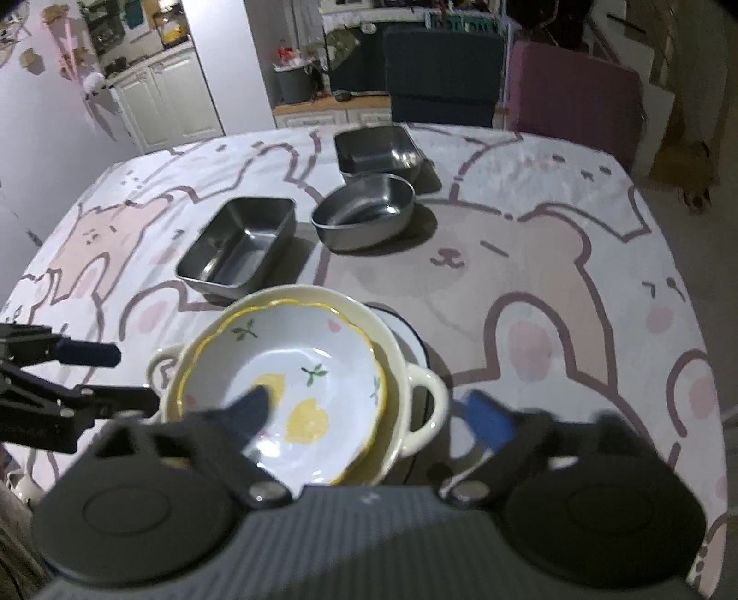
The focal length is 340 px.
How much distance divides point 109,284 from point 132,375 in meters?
0.19

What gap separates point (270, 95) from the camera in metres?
1.85

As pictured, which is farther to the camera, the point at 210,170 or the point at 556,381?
the point at 210,170

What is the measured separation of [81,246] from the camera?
47.1cm

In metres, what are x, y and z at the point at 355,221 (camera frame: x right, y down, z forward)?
(-0.017, -0.106, 0.386)

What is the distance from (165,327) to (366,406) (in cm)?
25.7

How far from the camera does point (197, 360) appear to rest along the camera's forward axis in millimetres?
237

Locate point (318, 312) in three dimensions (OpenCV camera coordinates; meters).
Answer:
(-0.038, -0.001, 0.255)

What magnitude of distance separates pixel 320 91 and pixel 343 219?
209.1cm

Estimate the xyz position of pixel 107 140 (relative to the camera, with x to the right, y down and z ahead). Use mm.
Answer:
(-984, -650, 878)

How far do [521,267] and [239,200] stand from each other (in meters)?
0.34

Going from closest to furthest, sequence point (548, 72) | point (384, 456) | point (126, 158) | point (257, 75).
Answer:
1. point (384, 456)
2. point (126, 158)
3. point (548, 72)
4. point (257, 75)

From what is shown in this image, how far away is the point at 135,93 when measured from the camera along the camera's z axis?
1.78m

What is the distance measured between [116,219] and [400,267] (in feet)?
1.78

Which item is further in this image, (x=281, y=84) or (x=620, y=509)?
(x=281, y=84)

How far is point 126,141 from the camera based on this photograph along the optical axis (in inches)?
38.33

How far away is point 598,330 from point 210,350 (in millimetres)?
347

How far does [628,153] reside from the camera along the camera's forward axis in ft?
4.86

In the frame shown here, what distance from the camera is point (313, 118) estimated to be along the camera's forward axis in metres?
1.95

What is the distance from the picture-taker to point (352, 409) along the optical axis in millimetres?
234

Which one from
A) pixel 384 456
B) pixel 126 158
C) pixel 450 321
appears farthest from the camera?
pixel 126 158

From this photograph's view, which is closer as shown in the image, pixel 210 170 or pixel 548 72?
pixel 210 170

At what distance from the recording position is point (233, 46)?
4.965 feet
